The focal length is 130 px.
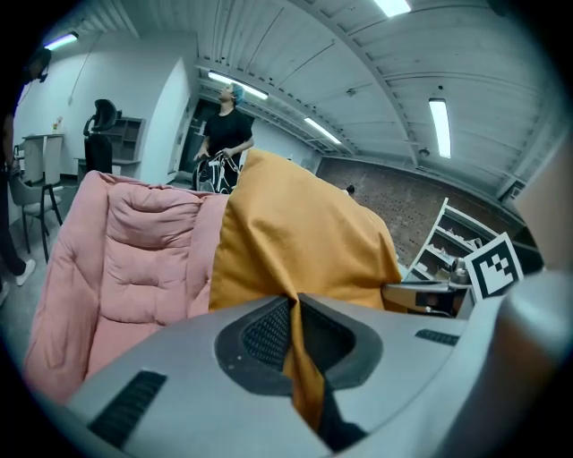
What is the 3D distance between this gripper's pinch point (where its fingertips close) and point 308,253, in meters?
0.034

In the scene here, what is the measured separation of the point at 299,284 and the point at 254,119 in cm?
494.4

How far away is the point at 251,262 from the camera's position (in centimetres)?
10.7

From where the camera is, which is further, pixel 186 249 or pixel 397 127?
pixel 397 127

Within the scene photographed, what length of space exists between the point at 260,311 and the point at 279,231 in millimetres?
65

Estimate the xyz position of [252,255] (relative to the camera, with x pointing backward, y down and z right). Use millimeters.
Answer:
(-107, 22, -30)

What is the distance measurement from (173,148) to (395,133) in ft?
16.304

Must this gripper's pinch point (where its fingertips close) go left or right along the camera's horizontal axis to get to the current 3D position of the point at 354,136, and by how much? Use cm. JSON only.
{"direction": "right", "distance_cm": 176.9}

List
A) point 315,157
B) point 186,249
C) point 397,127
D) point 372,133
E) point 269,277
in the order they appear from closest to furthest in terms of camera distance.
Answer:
point 269,277
point 186,249
point 397,127
point 372,133
point 315,157

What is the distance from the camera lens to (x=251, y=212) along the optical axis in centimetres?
10.9

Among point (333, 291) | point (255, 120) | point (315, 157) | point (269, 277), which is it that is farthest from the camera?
point (315, 157)

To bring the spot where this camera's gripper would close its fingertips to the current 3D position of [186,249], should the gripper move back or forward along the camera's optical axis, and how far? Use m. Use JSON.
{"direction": "forward", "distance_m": 0.310}

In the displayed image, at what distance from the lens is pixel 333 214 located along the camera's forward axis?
0.458 ft

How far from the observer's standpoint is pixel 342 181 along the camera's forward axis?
430.3cm

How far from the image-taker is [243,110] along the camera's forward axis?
3048 mm

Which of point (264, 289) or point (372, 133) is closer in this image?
point (264, 289)

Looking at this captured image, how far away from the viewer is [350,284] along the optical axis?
136mm

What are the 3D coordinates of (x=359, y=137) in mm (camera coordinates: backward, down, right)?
(-2988, -2467, 1875)

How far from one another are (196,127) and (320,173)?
4594mm

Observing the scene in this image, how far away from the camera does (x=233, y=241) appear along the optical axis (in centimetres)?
10.9

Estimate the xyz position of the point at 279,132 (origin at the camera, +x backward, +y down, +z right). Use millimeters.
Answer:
(-3983, -3238, -336)

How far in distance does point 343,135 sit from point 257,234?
4.467 m

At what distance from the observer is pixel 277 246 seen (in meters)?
0.112

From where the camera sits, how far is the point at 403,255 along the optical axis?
2557 mm

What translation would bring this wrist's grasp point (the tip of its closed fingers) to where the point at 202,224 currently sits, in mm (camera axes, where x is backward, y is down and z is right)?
(-321, -66, -316)

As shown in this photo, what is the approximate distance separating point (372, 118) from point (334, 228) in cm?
329.8

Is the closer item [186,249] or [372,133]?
[186,249]
